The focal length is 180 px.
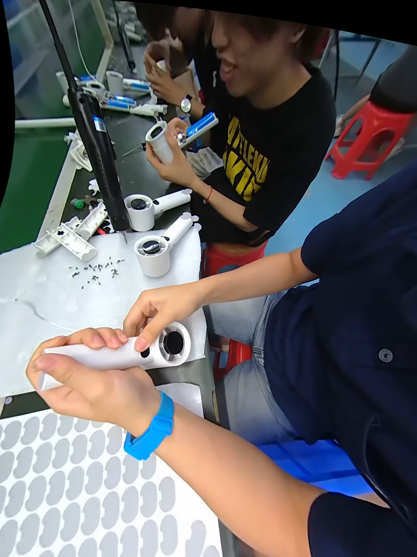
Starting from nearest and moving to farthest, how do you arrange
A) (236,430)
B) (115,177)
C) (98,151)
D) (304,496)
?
1. (304,496)
2. (98,151)
3. (115,177)
4. (236,430)

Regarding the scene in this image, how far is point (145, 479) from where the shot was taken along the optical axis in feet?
0.730

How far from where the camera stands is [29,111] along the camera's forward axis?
1.114m

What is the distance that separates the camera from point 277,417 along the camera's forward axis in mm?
388

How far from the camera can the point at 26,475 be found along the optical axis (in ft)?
0.724

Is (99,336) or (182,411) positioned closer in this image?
(99,336)

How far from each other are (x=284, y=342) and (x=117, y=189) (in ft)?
1.431

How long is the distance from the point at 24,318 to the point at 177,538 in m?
0.375

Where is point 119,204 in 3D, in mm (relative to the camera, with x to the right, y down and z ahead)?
(-169, -140, 333)

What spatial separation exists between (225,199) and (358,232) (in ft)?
1.251

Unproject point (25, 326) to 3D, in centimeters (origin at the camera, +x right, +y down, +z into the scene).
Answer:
(-30.7, 8.1, 29.5)

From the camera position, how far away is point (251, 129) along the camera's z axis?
47.8cm

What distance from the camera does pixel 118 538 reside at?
0.200 meters

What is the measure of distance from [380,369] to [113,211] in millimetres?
440

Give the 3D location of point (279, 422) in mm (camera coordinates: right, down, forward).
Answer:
(156, 317, 387)

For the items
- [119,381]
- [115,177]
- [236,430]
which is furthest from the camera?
[236,430]

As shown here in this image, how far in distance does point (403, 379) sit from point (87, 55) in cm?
171.9

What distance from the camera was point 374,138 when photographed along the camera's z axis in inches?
66.73

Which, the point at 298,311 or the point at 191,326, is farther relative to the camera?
the point at 298,311

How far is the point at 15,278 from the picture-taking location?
330 mm

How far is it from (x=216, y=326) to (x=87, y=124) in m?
0.486

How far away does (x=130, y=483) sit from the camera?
221 millimetres

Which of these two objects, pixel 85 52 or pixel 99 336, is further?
pixel 85 52
